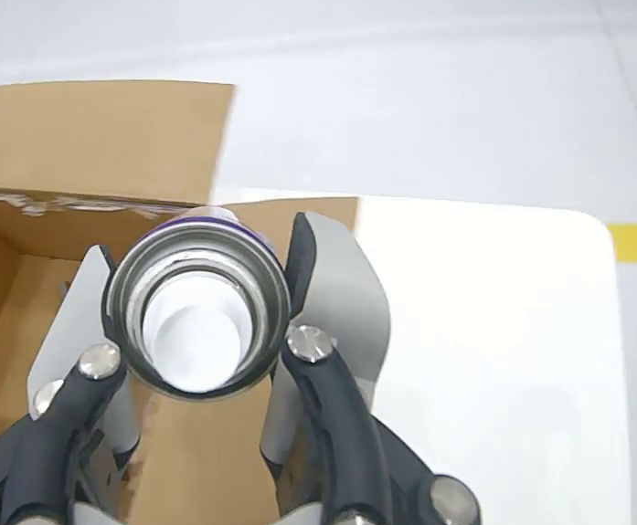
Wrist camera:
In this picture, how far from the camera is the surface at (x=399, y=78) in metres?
1.37 m
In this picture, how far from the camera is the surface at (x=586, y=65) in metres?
1.35 m
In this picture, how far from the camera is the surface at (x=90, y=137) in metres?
0.38 m
